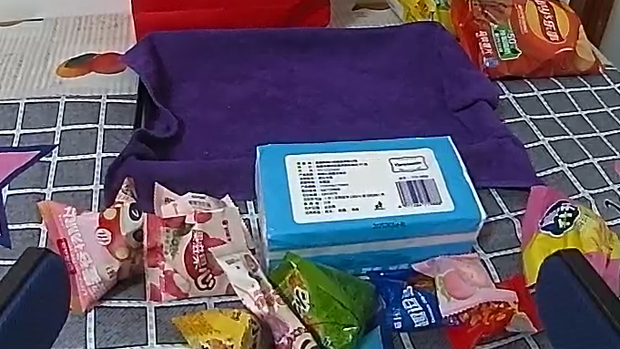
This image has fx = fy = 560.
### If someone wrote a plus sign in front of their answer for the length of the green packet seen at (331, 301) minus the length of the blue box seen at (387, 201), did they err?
yes

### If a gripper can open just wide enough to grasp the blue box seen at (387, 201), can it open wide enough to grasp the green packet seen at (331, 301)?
yes

